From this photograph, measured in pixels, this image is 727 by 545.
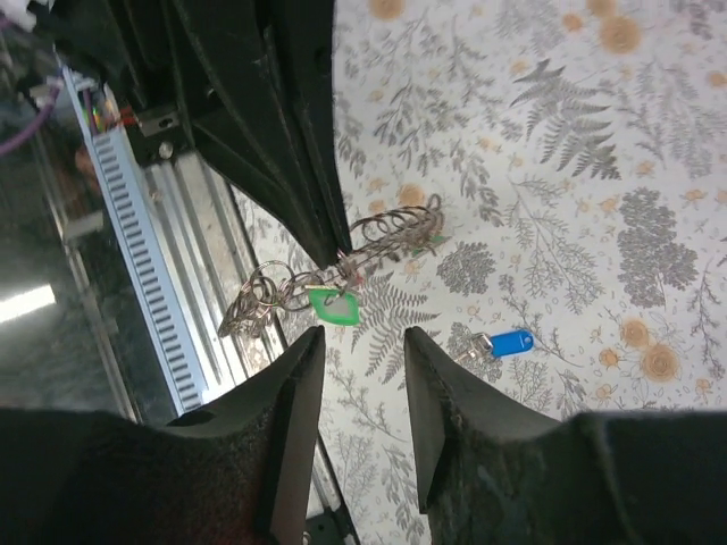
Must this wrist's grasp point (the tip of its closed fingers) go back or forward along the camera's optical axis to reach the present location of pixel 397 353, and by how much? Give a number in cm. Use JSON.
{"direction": "forward", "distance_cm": 32.6}

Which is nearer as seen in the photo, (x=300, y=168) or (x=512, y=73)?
(x=300, y=168)

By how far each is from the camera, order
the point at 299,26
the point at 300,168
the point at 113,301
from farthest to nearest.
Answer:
the point at 113,301 → the point at 300,168 → the point at 299,26

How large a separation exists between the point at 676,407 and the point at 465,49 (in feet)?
1.489

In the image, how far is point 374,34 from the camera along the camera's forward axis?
0.494m

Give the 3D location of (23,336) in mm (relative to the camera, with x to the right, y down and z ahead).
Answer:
(-372, 64, 475)

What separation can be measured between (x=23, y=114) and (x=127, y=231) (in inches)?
6.99

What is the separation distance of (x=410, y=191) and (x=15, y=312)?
0.449 m

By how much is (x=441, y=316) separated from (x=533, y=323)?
99 millimetres

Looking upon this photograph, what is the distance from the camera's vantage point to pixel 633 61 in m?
0.493

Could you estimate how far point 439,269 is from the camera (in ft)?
1.574

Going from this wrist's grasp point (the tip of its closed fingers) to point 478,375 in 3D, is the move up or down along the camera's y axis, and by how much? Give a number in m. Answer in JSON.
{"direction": "down", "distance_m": 0.086}

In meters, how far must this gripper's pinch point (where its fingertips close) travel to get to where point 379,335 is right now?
0.330

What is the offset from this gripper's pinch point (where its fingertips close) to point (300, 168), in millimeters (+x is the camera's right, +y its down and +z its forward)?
(-24, -59, 15)

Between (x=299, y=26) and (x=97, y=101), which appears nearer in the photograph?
(x=299, y=26)

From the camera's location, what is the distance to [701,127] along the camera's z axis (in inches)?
19.27

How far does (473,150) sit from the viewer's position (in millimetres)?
487

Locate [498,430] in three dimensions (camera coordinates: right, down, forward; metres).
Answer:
(0.019, 0.022, 0.064)

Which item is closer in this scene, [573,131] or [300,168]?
[300,168]

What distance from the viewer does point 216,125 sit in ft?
0.579

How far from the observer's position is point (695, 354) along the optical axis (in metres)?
0.476

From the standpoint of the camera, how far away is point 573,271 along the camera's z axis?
0.480 m

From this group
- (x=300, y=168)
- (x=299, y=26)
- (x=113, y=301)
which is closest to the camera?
(x=299, y=26)

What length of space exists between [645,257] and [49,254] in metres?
0.651

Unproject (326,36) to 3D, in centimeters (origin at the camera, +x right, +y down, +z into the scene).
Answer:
(-1.4, -8.0, 14.6)

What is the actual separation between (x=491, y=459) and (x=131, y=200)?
525 mm

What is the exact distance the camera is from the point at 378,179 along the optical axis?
1.591ft
